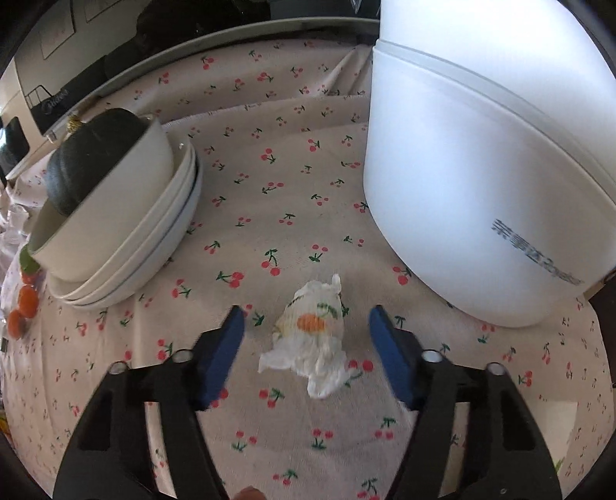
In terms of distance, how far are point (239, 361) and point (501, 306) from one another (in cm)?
14.6

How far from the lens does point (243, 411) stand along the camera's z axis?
94 millimetres

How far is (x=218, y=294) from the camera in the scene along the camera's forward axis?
131mm

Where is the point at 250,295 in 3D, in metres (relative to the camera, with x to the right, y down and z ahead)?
(-0.032, 0.025, 0.130)

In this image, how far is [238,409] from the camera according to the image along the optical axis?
3.74 inches

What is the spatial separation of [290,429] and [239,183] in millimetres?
174

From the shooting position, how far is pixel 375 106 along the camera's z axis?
0.112 m

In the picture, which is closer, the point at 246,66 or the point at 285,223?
the point at 285,223

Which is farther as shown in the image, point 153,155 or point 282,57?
point 282,57

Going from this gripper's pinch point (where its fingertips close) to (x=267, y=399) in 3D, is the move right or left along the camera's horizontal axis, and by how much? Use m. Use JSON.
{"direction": "left", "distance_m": 0.019}

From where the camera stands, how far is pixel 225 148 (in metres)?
0.211

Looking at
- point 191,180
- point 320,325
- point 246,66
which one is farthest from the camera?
point 246,66

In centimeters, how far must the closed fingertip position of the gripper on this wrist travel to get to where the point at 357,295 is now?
2.9

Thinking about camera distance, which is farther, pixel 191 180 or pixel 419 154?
pixel 191 180

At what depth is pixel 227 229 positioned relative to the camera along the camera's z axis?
0.157m

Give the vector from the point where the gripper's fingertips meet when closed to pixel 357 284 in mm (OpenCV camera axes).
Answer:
(28, -16, 0)

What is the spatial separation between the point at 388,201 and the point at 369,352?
84 mm

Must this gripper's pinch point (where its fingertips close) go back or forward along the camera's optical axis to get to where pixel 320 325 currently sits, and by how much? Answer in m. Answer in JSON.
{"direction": "back", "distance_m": 0.032}

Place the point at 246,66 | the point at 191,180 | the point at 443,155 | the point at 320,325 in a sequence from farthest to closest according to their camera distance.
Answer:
1. the point at 246,66
2. the point at 191,180
3. the point at 320,325
4. the point at 443,155

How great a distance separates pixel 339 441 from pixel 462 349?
0.082 meters

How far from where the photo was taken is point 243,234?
0.154 m

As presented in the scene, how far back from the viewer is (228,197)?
0.571ft

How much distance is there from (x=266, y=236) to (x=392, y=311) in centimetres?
9.0

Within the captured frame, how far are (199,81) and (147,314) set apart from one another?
0.215 m

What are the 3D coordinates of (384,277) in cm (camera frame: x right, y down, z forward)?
(4.4, 1.5, 13.1)

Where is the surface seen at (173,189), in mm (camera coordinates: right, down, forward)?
(-83, -38, 126)

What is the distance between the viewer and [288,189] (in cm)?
17.5
